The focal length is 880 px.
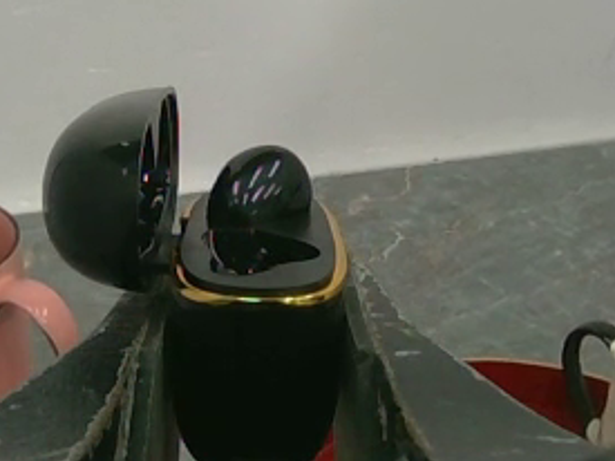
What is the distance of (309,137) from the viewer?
0.79 metres

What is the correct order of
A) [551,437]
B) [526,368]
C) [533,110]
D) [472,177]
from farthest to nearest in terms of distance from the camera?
1. [533,110]
2. [472,177]
3. [526,368]
4. [551,437]

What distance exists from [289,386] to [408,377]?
0.02m

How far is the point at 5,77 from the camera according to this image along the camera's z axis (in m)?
0.66

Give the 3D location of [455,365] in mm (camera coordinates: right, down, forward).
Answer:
(17, 15, 102)

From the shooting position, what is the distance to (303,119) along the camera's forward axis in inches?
30.46

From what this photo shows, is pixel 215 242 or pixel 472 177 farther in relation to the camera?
pixel 472 177

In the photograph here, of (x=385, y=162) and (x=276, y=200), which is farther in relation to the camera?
(x=385, y=162)

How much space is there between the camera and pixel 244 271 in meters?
0.11

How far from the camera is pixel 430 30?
0.78 meters

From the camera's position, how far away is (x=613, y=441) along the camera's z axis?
0.44m

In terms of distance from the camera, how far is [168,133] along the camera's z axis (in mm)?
127

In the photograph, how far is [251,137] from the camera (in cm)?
76.4

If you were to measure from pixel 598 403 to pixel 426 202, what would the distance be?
0.28 metres

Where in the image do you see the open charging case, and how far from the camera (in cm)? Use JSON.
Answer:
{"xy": [256, 379], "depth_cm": 10.9}

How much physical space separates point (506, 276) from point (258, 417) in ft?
1.86

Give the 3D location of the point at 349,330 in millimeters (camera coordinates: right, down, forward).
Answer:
(5, 13, 115)
